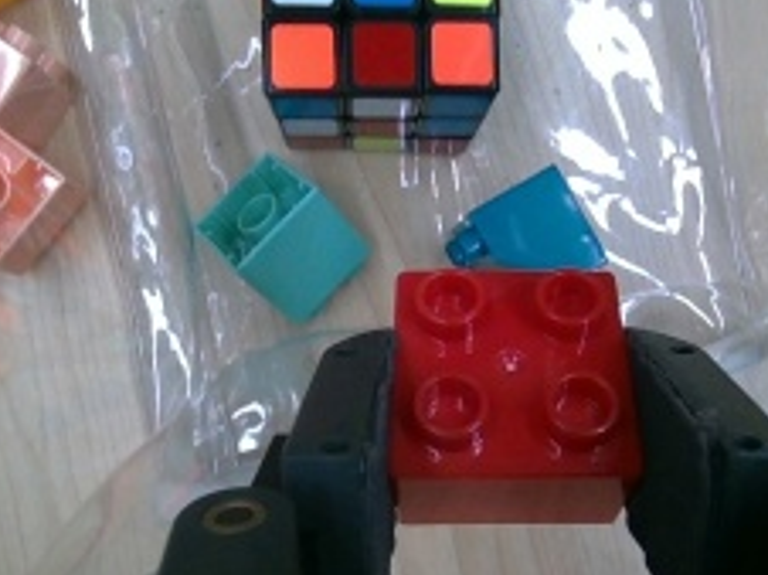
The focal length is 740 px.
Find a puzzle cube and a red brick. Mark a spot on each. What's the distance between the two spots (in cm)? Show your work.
Puzzle cube: at (382, 32), depth ~ 17.2 cm
Red brick: at (511, 392), depth ~ 9.4 cm
Difference across the image ~ 8.1 cm
Depth difference = 17.2 - 9.4 = 7.8 cm
Total distance = sqrt(difference across the image**2 + depth difference**2) = sqrt(8.1**2 + 7.8**2) = 11.2 cm
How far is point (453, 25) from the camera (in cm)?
17.3
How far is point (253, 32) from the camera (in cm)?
22.3
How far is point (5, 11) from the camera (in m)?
0.210
